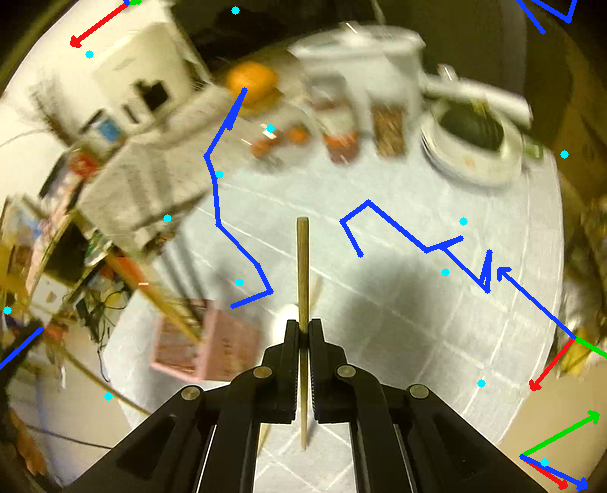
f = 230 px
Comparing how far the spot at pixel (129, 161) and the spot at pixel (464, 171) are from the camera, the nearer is the spot at pixel (464, 171).
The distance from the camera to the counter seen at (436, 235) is 25.8 cm.
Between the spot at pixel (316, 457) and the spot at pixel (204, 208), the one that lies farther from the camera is the spot at pixel (204, 208).
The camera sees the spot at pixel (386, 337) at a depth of 23.1 cm.
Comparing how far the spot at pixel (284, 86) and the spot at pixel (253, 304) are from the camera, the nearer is the spot at pixel (253, 304).
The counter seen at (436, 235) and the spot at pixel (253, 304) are 25.0 cm apart.
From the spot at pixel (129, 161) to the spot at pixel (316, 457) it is 75.7 cm.
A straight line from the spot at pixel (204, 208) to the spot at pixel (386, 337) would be 38.5 cm long.
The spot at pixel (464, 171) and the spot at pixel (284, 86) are 48.5 cm apart.
